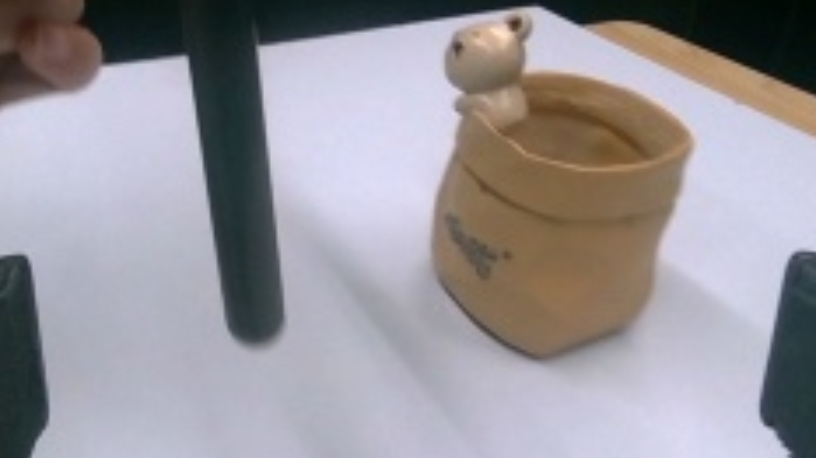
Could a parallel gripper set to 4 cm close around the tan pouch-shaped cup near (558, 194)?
No.
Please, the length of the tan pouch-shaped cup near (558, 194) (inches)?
4.1
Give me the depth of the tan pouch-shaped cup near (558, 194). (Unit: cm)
23.3
